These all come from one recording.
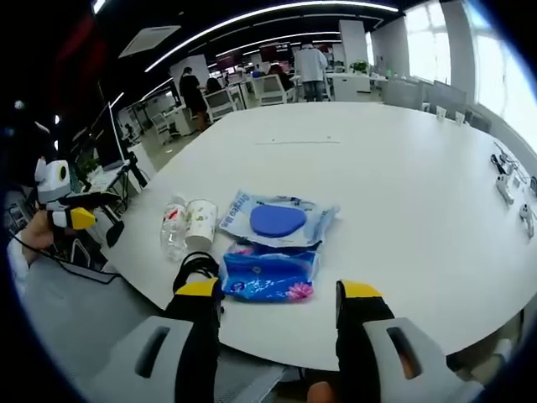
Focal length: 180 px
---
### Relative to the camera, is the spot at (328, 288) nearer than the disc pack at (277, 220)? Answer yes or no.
yes

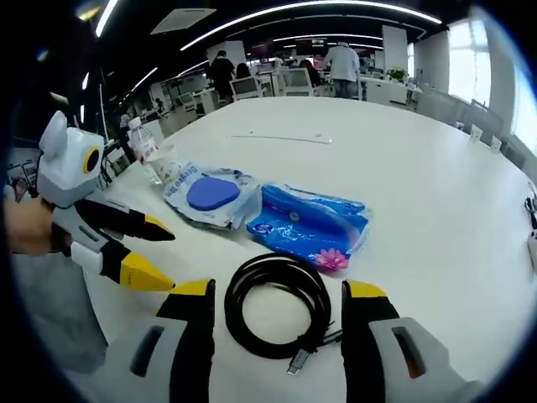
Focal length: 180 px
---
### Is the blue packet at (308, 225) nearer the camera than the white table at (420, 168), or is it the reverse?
blue packet

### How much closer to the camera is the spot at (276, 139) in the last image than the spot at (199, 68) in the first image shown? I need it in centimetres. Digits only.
355.7

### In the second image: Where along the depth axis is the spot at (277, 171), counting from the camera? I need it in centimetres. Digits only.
32.3

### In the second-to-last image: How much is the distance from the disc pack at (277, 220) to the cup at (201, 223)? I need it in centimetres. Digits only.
13.8

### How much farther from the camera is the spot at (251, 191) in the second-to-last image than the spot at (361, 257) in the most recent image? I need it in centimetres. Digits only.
23.9

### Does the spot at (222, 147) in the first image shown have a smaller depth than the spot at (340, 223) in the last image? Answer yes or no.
no

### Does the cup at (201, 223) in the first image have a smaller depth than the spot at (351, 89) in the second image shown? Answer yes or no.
yes

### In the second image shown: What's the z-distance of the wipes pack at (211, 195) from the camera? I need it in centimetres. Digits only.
28.1

